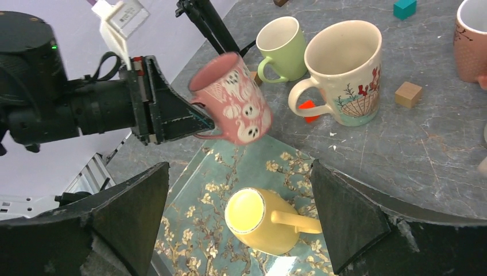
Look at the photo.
distance from fingertips to the wooden block seen at x=408, y=93:
33.0 cm
L/R offset from the jaws to the pink mug seen at x=224, y=88:
Left: 2.2 cm
left/right shift for the cream mug seen at x=342, y=53:
Right: 14.7 cm
the cream mug seen at x=342, y=53 approach depth from the gripper tips:
24.2 cm
fingertip approach distance the pink mug seen at x=224, y=88:
16.9 cm
the light green mug seen at x=285, y=60 depth (from camera):
44.5 cm
remaining stroke from fingertips to the yellow mug seen at x=266, y=223:
2.4 cm
